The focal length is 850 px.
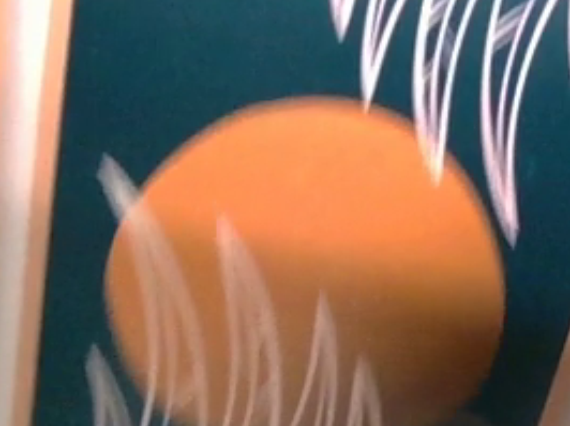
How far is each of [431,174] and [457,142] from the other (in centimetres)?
2.3

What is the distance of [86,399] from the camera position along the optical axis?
534 mm

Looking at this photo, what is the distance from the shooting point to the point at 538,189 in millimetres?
463

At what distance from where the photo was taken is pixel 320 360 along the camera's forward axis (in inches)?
20.25

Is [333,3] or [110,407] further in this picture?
[110,407]

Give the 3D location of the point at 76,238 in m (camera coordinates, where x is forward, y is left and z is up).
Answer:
(0.494, 0.114, -0.014)

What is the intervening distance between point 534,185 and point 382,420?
6.97 inches

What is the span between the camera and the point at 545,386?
0.512 metres

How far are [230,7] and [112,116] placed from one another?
0.285ft

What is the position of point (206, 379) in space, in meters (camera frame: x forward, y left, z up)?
(0.524, 0.045, -0.099)

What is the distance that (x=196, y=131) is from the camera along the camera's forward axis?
465 millimetres

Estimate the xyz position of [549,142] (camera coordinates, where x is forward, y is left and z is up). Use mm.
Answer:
(452, -146, 39)

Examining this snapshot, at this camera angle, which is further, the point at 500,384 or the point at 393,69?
the point at 500,384

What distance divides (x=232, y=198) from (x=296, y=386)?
127 millimetres

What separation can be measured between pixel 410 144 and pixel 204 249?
0.130 meters

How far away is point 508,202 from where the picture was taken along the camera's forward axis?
46.7cm

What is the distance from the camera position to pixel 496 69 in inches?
17.27

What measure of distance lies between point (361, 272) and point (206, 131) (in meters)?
0.118

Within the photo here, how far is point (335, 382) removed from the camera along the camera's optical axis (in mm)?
519

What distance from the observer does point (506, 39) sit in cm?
43.2

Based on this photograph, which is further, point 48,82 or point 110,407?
point 110,407
